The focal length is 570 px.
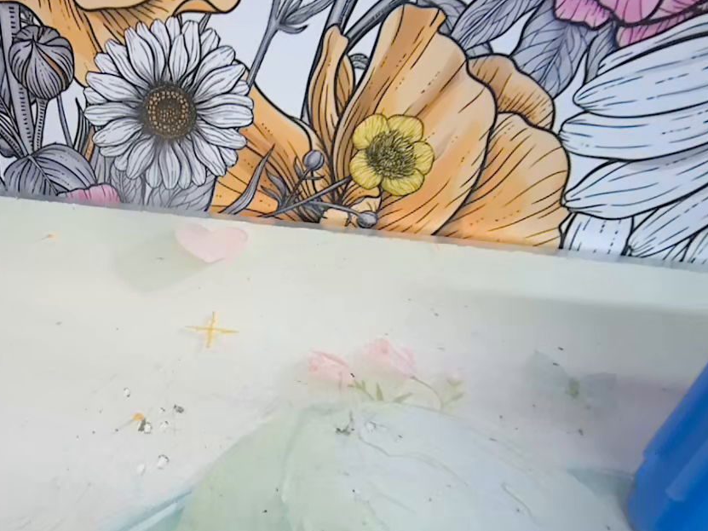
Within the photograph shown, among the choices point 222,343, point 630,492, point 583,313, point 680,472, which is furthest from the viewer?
point 583,313

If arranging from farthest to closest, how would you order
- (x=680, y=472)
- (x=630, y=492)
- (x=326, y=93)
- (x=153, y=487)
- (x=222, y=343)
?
(x=326, y=93) → (x=222, y=343) → (x=630, y=492) → (x=680, y=472) → (x=153, y=487)

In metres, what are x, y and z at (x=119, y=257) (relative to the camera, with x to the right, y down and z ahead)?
(-0.157, -0.006, 0.365)

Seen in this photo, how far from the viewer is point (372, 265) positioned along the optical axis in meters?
0.411

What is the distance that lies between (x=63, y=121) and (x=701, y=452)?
0.425 meters

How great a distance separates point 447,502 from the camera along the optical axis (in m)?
0.263

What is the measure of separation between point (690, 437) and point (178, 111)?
0.352 metres

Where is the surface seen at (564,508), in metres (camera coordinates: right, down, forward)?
(0.086, 0.099, 0.276)

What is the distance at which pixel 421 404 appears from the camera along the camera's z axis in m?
0.310

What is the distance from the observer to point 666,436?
0.258 m

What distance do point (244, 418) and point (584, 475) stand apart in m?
0.155

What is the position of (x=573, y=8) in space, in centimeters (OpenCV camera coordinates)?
(12.3, -14.3, 42.3)

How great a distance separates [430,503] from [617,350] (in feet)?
0.554

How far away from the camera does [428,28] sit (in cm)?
42.0

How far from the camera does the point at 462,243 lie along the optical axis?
48.9 cm

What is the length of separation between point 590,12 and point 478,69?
0.212ft

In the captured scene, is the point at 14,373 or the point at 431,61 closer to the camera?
the point at 14,373

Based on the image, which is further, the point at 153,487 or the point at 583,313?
the point at 583,313

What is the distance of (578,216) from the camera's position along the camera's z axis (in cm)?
49.7

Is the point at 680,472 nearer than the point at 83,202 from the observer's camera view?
Yes

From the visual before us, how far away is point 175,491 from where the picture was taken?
232 millimetres

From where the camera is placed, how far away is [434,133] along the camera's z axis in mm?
455

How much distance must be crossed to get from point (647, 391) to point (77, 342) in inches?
11.98
